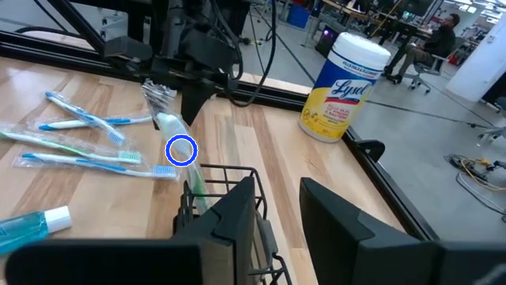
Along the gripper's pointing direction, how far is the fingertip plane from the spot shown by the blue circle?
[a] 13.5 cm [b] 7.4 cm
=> b
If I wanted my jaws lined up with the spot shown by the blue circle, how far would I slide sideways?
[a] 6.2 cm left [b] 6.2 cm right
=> a
